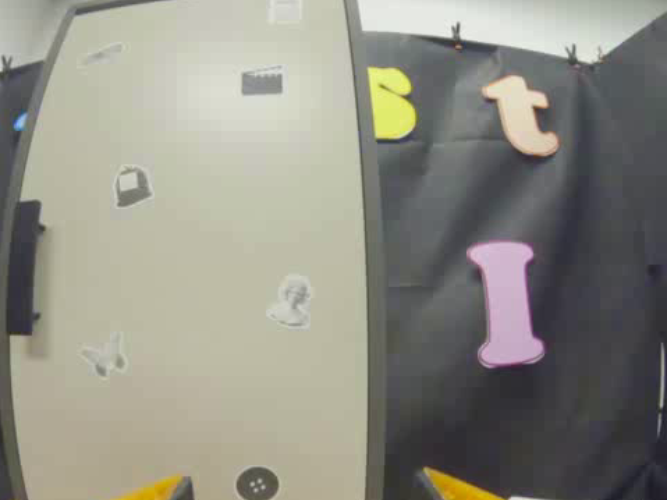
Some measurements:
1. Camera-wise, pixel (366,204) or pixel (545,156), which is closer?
pixel (366,204)
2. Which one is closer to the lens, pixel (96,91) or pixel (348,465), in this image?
pixel (348,465)
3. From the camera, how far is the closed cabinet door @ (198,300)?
38.4 cm
